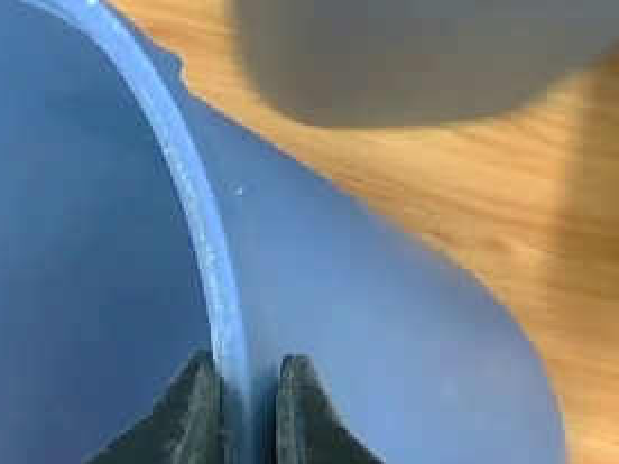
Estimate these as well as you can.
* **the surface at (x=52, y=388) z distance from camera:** 27.1 centimetres
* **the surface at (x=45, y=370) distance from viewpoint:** 27.1 centimetres
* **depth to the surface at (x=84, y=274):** 27.0 centimetres
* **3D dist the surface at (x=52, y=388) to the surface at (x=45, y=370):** 0.6 centimetres
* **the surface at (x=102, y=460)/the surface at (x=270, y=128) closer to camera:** the surface at (x=102, y=460)
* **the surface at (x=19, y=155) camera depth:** 24.1 centimetres
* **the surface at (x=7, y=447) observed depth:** 25.9 centimetres
